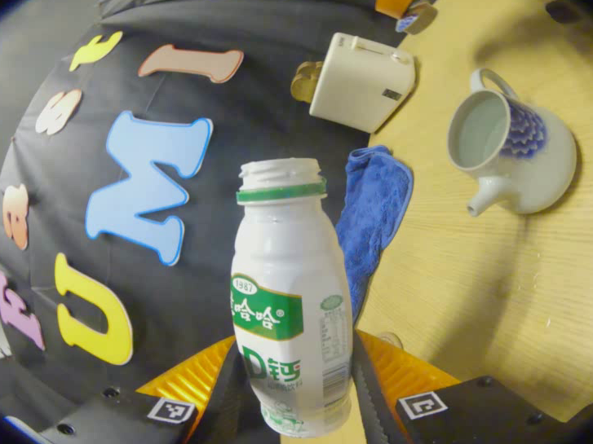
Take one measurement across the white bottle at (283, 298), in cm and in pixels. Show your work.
True span ~ 5.2 cm
Endpoints: (230, 303), (348, 293)
Apparent span = sqrt((348 - 230)**2 + (303 - 293)**2) = 118 px
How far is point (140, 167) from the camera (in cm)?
55.3
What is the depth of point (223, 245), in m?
0.551
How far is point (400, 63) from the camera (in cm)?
36.4
